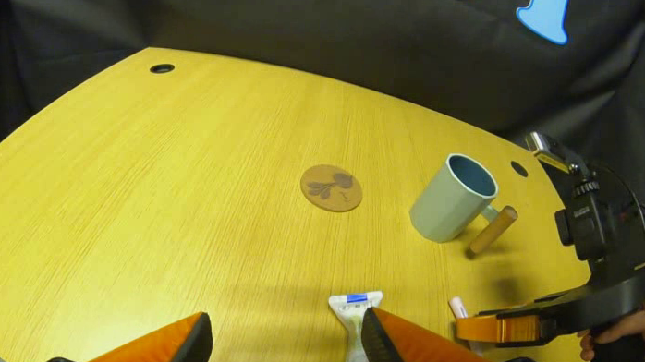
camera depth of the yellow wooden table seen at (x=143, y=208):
28.1cm
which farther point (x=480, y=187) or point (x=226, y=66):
Point (x=226, y=66)
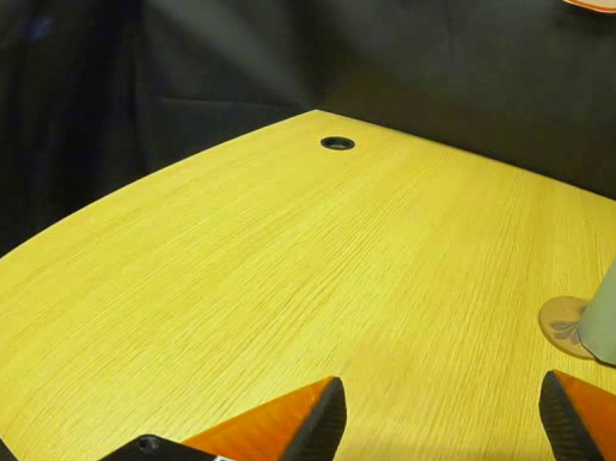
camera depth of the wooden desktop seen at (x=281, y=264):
34.5cm
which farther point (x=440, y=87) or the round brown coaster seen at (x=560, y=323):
Point (x=440, y=87)
